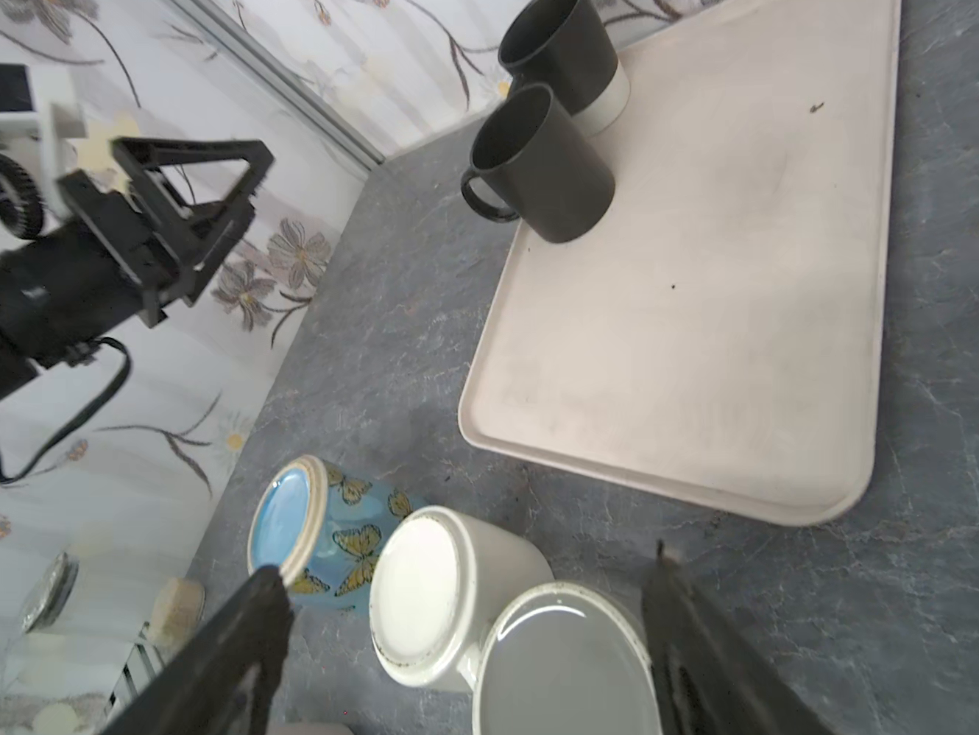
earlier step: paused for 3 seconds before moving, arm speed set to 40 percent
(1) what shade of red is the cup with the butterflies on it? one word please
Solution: blue
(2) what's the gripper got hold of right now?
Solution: it doesn't look like it's gripping anything, its fingers are spread apart.
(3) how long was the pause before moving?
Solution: 3 seconds
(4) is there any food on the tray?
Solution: no, no food on it
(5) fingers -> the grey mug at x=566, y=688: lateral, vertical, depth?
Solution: Head 3.7 cm to the right, 9.5 cm down and 3.4 cm forward.
